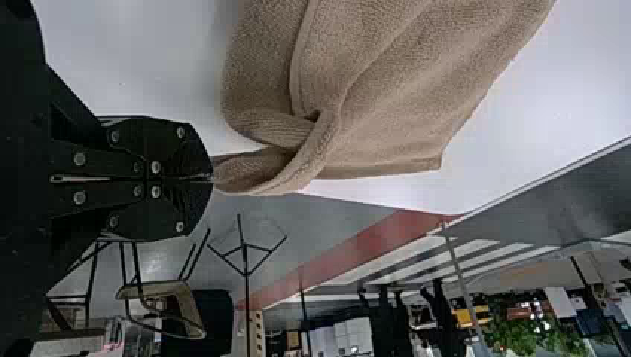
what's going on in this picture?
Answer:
a black gripper is pinching a beige towel on a white table, with chairs, stands and people in a large room behind, all seen upside down.
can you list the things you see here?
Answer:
there's a black gripper, a tan towel, a white table, some chairs, a few stands or poles, people in dark clothes, and some green plants.
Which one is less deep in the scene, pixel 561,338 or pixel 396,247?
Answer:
pixel 396,247
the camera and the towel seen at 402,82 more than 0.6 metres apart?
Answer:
No.
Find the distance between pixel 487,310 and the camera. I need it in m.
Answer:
8.2
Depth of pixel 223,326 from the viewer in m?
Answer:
4.1
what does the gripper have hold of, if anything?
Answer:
the edge of a beige towel
